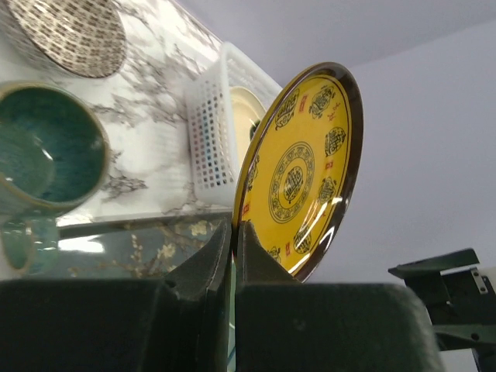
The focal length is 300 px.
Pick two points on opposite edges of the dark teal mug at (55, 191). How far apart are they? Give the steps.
True size ≈ 13.0 cm
Edges: (55, 87), (55, 263)
Size in pixels = 263 - 87 = 176 px
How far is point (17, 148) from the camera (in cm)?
25.9
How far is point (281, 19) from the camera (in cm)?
63.5
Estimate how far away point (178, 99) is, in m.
0.493
